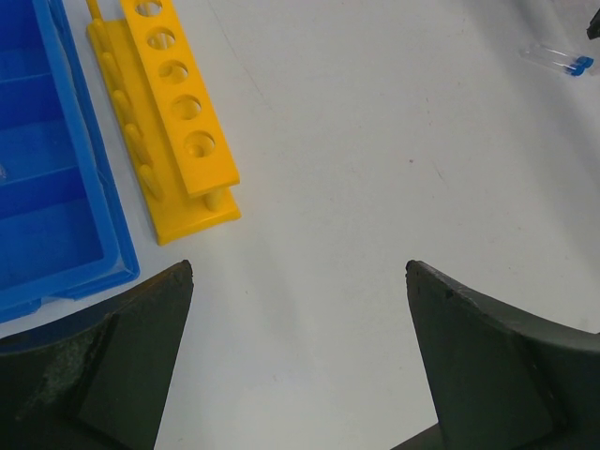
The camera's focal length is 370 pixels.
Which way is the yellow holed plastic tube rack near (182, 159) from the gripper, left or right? Left
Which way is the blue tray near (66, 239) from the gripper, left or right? Left
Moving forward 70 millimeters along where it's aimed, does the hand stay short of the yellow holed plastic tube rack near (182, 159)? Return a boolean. True
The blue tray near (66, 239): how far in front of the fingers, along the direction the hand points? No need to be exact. Around 11 centimeters
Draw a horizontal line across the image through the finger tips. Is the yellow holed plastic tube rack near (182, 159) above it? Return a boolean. True
